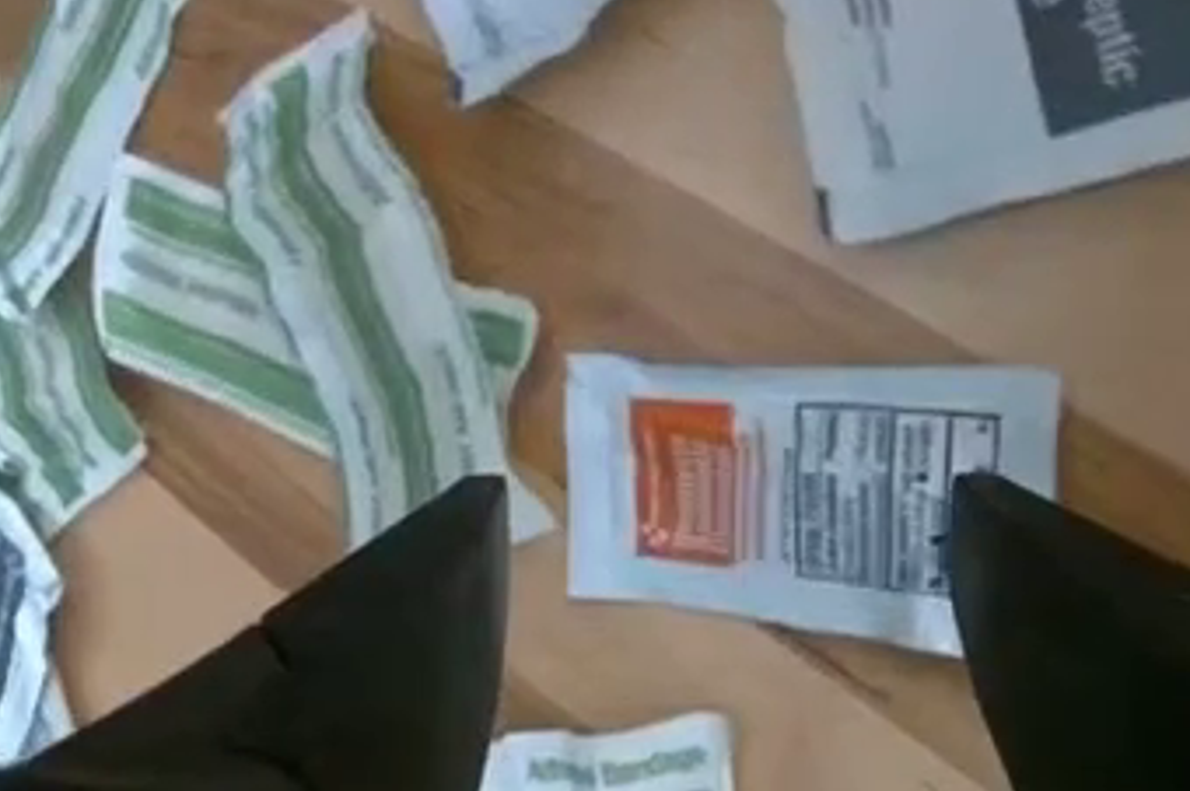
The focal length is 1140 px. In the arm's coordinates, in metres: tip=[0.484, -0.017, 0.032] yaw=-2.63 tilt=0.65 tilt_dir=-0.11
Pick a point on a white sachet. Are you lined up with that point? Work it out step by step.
White sachet: pixel (761, 477)
Where the gripper would land if lowered vertically: (861, 477)
Offset right in the picture ≈ -0.013 m
Offset up in the picture ≈ -0.001 m
Picture right, in the arm's axes = (cos(yaw), sin(yaw)) = (cos(-2.63), sin(-2.63)) = (-0.872, -0.490)
Picture up, in the arm's axes = (-sin(yaw), cos(yaw)) = (0.490, -0.872)
Move = offset right × picture right + offset up × picture up = -0.013 × (-0.872, -0.490) + (-0.001) × (0.490, -0.872) = (0.011, 0.007) m
New position = tip + move = (0.484, -0.017) + (0.011, 0.007) = (0.495, -0.010) m
Distance to move = √(0.011² + 0.007²) = 0.013 m
Lined up (within 0.02 m)? 0.013 < 0.02, so yes
